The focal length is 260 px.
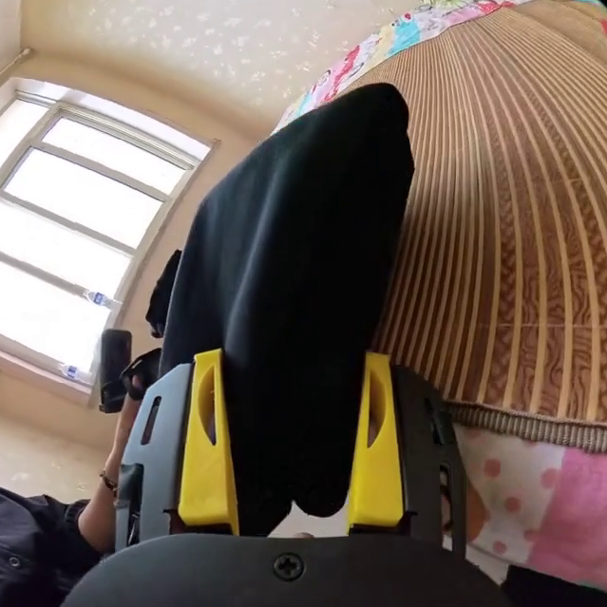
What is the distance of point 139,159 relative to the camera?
1559 millimetres

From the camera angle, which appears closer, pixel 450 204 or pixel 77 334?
pixel 450 204

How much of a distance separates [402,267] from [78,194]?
2.046 m

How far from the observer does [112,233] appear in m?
1.417

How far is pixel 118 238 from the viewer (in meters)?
1.431

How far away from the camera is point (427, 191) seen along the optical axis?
0.640 ft

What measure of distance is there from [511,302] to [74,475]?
1693mm

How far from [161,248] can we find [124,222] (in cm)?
36.8

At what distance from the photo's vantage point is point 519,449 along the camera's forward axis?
0.078 meters

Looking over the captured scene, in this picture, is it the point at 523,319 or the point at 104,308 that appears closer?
the point at 523,319

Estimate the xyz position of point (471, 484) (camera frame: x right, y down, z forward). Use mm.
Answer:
(81, 78, 89)

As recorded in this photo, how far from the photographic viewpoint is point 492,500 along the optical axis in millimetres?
79

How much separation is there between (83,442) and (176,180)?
5.990 ft

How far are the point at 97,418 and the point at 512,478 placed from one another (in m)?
1.790

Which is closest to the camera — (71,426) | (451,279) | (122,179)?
(451,279)

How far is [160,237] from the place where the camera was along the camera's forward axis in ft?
4.741

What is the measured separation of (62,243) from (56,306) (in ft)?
1.314

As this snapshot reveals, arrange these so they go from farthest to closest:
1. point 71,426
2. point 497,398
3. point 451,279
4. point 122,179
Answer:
point 122,179, point 71,426, point 451,279, point 497,398

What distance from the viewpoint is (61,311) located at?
1197mm

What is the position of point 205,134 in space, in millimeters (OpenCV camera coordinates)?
(-629, -1182, 1579)

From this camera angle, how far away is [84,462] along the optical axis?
0.975 meters

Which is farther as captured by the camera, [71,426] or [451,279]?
[71,426]

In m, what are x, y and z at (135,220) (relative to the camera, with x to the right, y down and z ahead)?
(-1.064, -0.585, 1.499)
